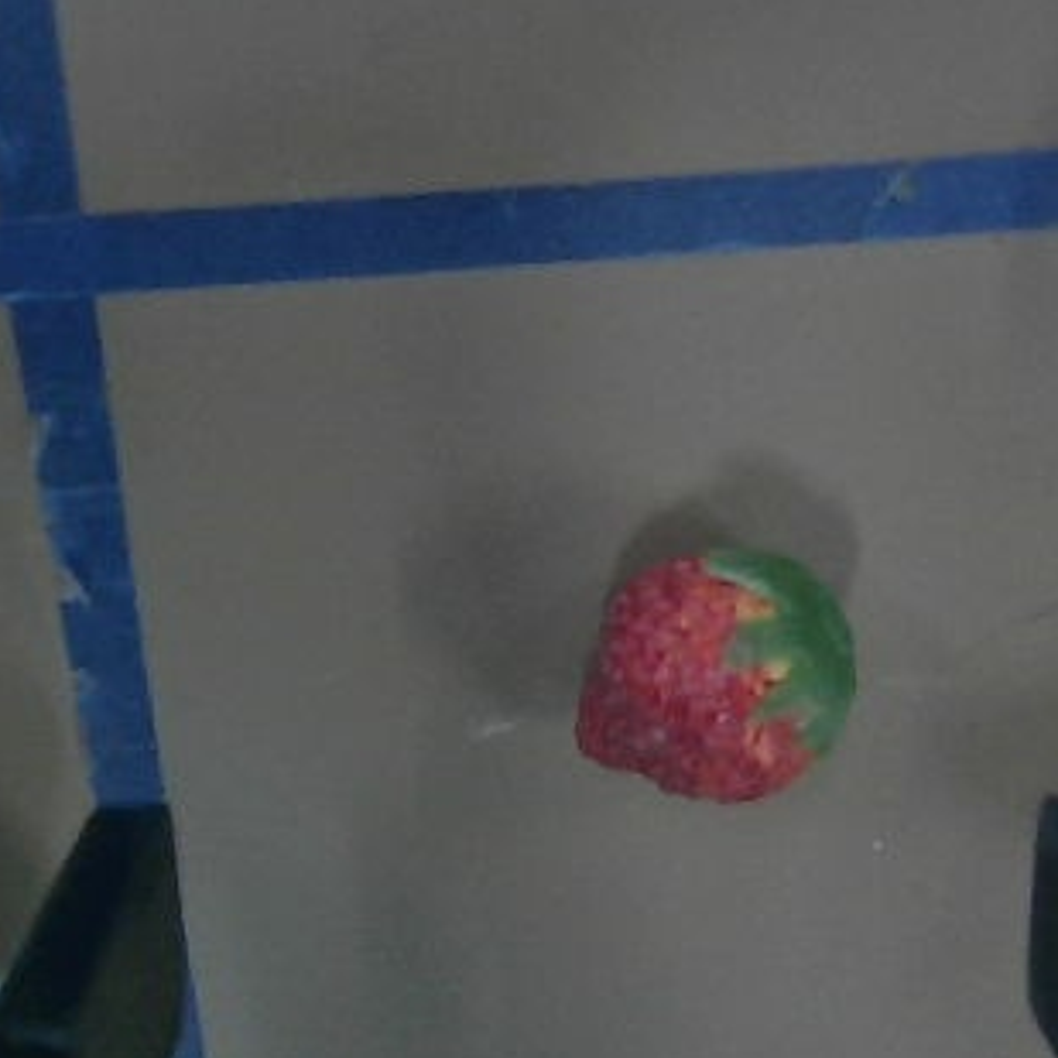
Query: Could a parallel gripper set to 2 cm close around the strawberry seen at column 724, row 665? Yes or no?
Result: No
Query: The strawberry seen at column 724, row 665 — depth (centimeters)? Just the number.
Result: 18.9
